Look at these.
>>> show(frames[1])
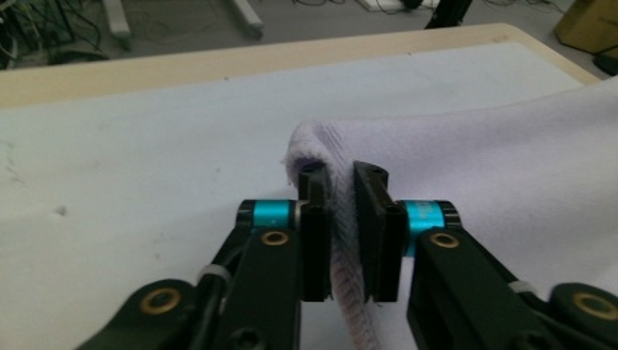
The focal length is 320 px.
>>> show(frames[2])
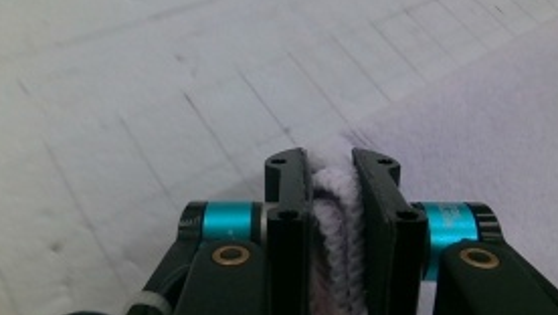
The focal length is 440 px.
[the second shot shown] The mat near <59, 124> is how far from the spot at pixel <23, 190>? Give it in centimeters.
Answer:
2.0
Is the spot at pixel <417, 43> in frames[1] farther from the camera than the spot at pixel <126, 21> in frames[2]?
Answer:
yep
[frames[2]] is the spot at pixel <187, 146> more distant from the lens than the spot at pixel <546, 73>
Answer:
nope
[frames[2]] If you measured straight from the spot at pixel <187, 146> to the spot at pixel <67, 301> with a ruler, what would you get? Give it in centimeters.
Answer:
4.8
